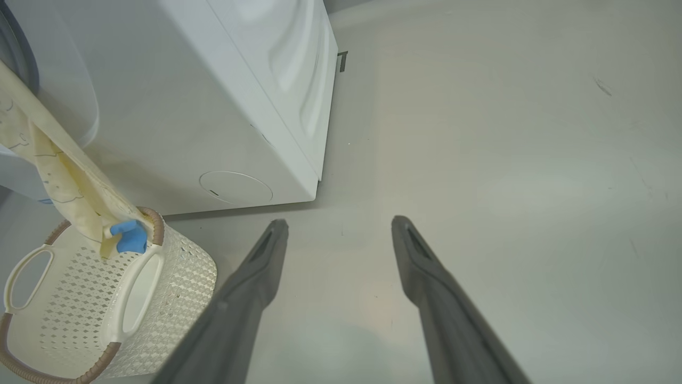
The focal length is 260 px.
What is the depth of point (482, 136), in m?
0.43
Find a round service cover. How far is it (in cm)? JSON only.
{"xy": [234, 187], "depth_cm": 40.9}
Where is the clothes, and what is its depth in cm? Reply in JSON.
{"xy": [59, 175], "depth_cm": 32.8}
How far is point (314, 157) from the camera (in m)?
0.44
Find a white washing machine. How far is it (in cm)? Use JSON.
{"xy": [213, 106], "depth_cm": 26.4}
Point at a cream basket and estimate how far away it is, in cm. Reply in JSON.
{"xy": [80, 310], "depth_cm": 45.1}
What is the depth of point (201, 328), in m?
0.06
